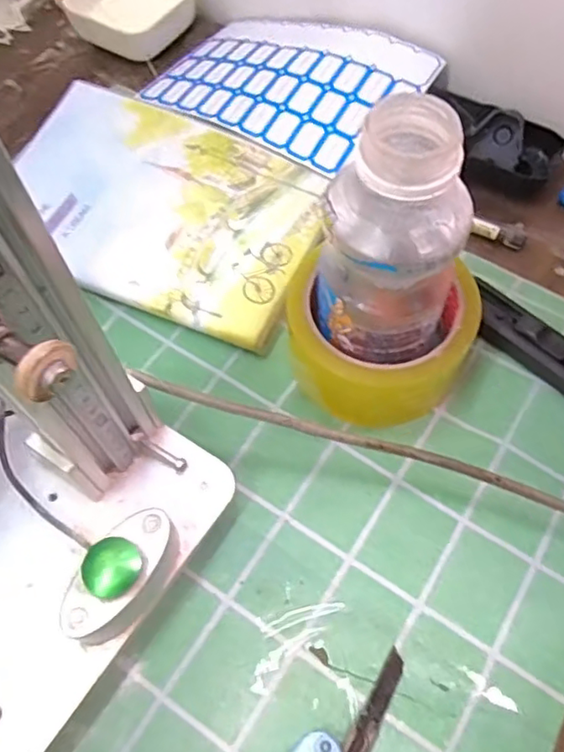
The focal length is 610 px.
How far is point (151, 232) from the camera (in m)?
0.381
